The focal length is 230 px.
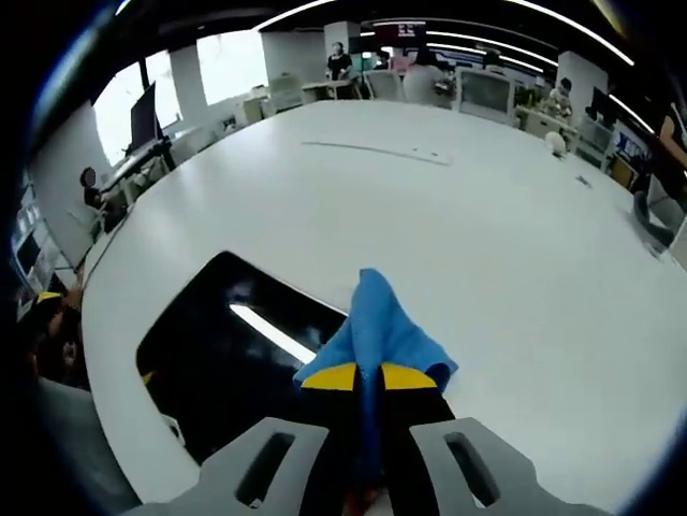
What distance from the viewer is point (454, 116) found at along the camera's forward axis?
604 mm

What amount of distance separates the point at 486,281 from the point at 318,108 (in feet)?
3.040

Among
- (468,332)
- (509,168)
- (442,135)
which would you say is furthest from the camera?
(442,135)

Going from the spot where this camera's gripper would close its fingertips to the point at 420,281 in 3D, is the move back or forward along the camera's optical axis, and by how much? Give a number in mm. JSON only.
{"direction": "forward", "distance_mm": 47}

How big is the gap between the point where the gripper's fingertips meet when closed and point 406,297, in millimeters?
55

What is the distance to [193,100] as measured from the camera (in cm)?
272.7

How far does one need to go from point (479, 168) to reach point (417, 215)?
0.640 ft

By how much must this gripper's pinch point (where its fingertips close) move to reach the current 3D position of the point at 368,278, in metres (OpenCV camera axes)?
(-0.004, -0.046, 0.008)

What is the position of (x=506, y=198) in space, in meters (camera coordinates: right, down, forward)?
(0.205, -0.089, 0.252)

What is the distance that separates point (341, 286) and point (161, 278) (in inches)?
8.61

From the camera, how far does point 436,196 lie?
254 millimetres

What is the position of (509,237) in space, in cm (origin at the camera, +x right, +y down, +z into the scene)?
(16.4, -2.8, 20.2)

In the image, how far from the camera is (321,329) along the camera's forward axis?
0.147 metres

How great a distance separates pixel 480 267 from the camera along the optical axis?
0.179 metres

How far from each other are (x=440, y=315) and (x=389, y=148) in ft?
1.048

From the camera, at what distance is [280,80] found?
244.3cm

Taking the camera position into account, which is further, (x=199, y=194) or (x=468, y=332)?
(x=199, y=194)

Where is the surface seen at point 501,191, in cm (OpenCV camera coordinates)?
(20.7, -10.1, 26.3)

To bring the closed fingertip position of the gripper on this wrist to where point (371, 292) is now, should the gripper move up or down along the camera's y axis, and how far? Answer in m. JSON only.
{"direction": "up", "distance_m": 0.038}

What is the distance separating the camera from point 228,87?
3.092 m

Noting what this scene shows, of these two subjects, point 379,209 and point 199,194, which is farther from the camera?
point 199,194

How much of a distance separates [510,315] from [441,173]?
22.8 cm

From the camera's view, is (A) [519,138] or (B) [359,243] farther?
(A) [519,138]

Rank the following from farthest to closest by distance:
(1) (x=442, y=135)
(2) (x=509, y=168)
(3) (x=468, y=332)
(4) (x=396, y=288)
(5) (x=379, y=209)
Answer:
(1) (x=442, y=135)
(2) (x=509, y=168)
(5) (x=379, y=209)
(4) (x=396, y=288)
(3) (x=468, y=332)

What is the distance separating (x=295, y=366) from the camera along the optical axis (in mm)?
130

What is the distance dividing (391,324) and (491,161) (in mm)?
385

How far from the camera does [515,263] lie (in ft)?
0.584
